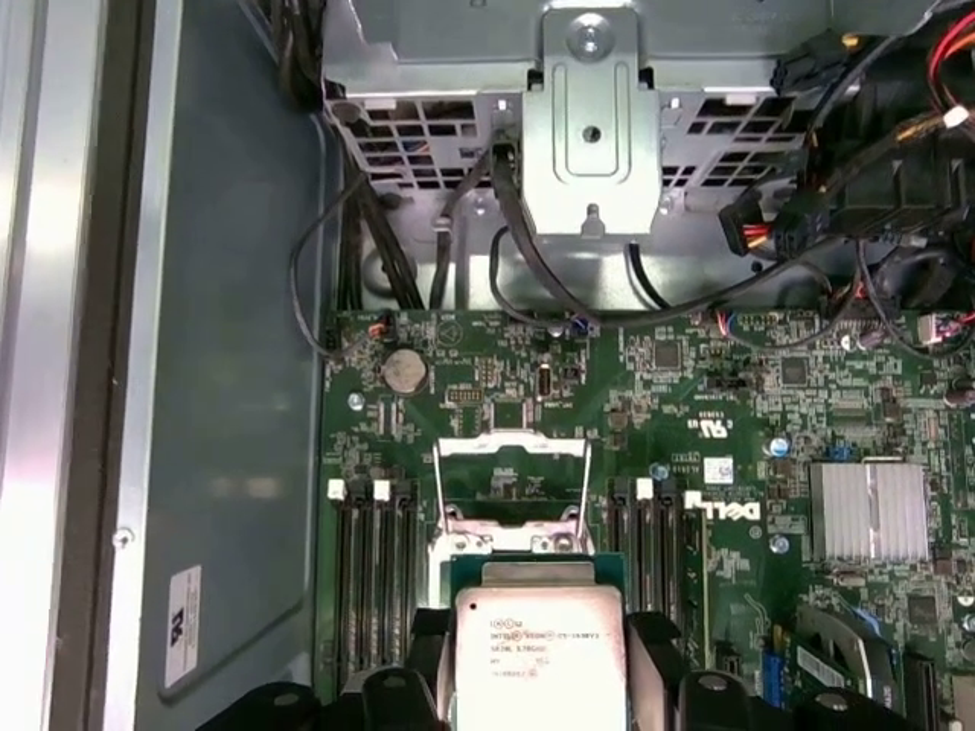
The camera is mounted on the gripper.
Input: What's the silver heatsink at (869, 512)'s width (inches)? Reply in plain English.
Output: My estimate is 1.9 in.
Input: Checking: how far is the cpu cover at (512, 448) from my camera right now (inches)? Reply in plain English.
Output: Estimated at 11.1 in.
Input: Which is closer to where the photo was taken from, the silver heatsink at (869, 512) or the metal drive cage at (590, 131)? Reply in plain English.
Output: Should be the metal drive cage.
